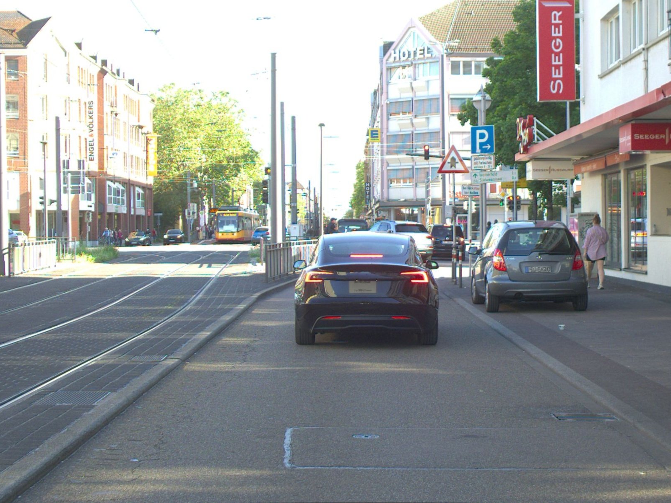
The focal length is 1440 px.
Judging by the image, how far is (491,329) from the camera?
21.4m

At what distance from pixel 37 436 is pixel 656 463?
4.18 m

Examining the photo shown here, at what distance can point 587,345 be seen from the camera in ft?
60.2

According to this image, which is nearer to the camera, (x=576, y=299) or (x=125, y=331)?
(x=125, y=331)

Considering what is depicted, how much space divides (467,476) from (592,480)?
77 cm

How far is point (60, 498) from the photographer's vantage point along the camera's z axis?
815 cm

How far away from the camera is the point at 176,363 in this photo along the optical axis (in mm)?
15423

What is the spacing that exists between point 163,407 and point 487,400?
9.40 feet

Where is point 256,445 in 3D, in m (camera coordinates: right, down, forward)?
(-0.55, 1.35, 10.09)

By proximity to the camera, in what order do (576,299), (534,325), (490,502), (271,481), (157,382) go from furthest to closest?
(576,299)
(534,325)
(157,382)
(271,481)
(490,502)

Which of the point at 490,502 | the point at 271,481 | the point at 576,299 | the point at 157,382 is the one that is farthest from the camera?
the point at 576,299

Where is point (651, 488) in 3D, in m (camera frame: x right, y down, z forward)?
(1.89, 1.41, 8.54)

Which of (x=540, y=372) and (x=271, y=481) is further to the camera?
(x=540, y=372)

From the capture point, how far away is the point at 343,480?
861cm

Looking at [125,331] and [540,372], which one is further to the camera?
[125,331]

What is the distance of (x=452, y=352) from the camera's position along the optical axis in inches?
699

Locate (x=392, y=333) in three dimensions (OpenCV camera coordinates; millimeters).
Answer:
(697, 991, 17493)

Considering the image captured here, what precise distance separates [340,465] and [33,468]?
6.27ft

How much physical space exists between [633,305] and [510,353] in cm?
951

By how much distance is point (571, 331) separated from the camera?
20.6m

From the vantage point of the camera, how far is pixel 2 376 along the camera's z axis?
1404cm

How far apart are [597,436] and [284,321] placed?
12.9 meters

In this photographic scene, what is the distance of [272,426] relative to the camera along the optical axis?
11080 millimetres
